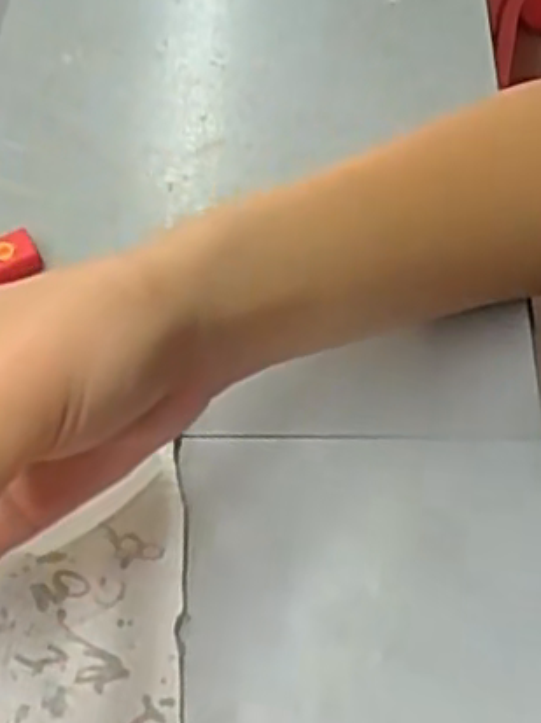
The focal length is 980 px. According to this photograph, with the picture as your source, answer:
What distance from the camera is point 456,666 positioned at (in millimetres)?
295

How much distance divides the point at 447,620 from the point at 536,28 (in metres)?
1.318

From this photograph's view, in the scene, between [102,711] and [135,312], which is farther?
[102,711]

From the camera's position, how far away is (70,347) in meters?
0.224

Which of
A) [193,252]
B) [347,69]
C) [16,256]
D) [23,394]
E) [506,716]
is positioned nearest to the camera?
[23,394]

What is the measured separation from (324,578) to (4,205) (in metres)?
0.197

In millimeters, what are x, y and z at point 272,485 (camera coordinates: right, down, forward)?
(1, 41, 326)

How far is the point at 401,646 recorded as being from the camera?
0.978 ft

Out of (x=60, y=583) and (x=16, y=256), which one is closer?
(x=60, y=583)

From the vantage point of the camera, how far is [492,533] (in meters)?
0.314

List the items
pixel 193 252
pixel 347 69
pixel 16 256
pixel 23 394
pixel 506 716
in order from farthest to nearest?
pixel 347 69 > pixel 16 256 > pixel 506 716 > pixel 193 252 > pixel 23 394

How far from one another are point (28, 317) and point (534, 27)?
1.373 metres

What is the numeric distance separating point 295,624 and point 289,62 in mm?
247

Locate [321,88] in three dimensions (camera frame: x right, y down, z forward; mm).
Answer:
(22, -120, 420)

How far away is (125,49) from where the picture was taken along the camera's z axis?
432 millimetres

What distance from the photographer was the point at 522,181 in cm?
30.7

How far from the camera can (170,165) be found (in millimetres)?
403

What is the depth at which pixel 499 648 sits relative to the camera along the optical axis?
29.6 centimetres

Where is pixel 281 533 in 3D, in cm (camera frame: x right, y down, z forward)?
(0.4, 5.5, 31.9)

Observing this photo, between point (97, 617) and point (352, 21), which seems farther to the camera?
point (352, 21)

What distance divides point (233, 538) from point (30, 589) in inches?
2.56

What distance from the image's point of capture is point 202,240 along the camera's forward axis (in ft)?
0.844

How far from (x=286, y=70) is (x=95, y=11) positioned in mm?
99
